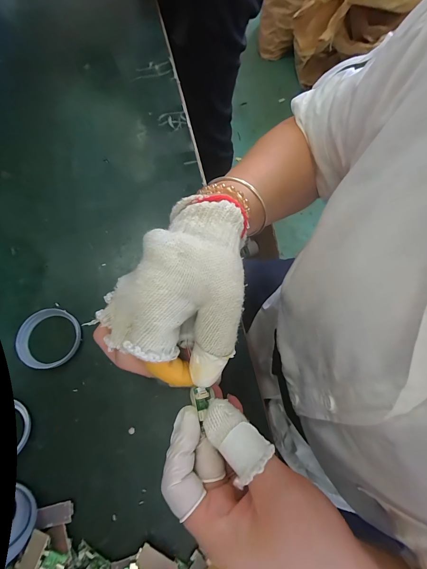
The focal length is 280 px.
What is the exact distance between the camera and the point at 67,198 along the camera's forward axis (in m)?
0.352

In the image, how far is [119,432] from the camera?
259 mm

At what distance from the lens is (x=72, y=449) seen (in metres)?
0.255

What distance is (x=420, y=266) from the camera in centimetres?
14.4

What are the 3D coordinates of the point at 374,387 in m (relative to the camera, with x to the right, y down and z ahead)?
(0.096, 0.061, 0.167)

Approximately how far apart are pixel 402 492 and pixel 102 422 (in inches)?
9.25

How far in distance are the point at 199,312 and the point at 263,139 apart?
20.9cm

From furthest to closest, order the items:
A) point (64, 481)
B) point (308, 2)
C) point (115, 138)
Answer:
point (308, 2) → point (115, 138) → point (64, 481)

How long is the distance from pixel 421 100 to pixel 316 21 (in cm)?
137.4

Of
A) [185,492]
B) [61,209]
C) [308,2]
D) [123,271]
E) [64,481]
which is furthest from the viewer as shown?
[308,2]

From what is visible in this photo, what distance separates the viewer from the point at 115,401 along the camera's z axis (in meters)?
0.269

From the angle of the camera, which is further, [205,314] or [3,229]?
[3,229]

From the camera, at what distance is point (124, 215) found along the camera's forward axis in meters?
0.337

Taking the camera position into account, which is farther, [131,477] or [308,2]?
[308,2]

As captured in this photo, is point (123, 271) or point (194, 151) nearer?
point (123, 271)

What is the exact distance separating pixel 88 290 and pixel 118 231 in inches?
3.05

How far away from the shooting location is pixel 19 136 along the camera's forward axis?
39.3cm

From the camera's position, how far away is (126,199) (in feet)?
1.127

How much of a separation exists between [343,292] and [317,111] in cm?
19.3

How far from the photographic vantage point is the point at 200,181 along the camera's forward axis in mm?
353

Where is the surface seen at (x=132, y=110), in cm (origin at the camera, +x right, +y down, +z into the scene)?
(-11.6, -24.9, 40.1)

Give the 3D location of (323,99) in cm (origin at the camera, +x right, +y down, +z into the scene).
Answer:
(10.4, -17.5, 26.6)

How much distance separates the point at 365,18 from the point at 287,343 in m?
1.457
